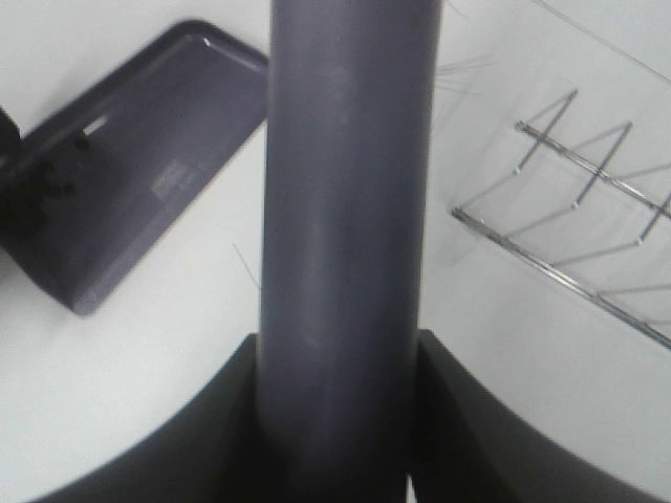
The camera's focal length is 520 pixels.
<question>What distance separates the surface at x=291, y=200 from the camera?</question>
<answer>~8.9 cm</answer>
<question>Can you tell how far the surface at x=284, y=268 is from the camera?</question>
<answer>~9.0 cm</answer>
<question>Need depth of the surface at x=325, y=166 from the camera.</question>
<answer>~8.6 cm</answer>
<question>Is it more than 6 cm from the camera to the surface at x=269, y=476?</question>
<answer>yes</answer>
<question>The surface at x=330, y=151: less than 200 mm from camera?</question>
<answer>yes</answer>
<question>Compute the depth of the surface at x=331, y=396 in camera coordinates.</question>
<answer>~8.9 cm</answer>
